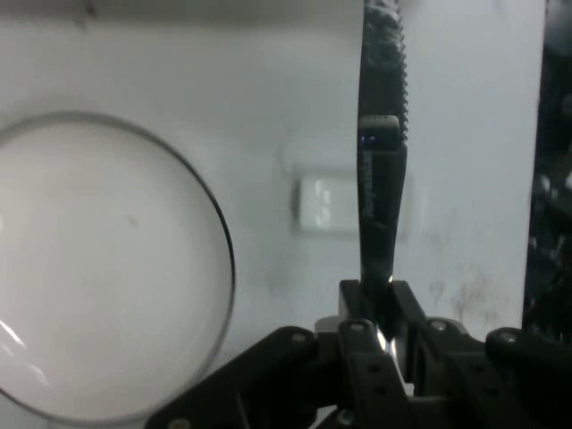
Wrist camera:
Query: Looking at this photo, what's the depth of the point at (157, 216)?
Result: 35.5cm
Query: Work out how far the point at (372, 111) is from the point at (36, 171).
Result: 27.5cm
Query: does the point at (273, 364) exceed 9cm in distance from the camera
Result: Yes
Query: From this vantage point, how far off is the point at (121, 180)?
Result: 35.5cm
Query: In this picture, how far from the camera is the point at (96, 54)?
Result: 35.4cm
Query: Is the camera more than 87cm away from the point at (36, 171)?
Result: No
